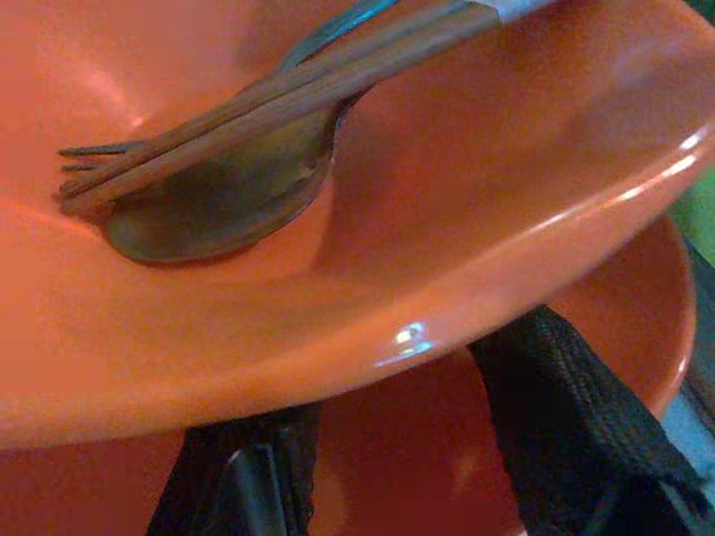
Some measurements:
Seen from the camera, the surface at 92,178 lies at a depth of 0.12 m.
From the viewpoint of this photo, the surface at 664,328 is 0.09 m away.
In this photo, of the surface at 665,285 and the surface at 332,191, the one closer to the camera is the surface at 665,285.
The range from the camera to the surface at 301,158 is 0.12 m.
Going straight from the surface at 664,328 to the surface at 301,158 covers 0.09 m.
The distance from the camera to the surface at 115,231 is 0.13 m.
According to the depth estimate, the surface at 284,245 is 0.12 m from the camera.
